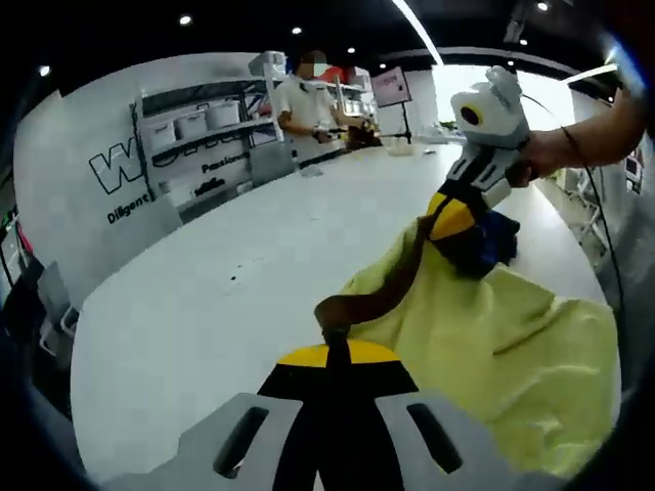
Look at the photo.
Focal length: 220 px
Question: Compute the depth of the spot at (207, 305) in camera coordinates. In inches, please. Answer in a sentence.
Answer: It's about 11.0 in away.

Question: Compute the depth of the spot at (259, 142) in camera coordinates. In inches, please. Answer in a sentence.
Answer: It's about 106.2 in away.

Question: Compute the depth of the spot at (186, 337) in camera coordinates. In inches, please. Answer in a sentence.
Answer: It's about 8.9 in away.

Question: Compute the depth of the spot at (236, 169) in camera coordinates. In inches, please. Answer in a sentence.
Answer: It's about 100.5 in away.

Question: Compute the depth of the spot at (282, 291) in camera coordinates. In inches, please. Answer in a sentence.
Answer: It's about 11.2 in away.

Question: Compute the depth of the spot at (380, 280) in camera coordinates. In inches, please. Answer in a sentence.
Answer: It's about 5.4 in away.

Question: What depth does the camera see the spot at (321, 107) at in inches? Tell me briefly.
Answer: 51.5 in, roughly.

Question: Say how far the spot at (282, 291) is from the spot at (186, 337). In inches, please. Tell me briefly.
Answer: ~6.1 in

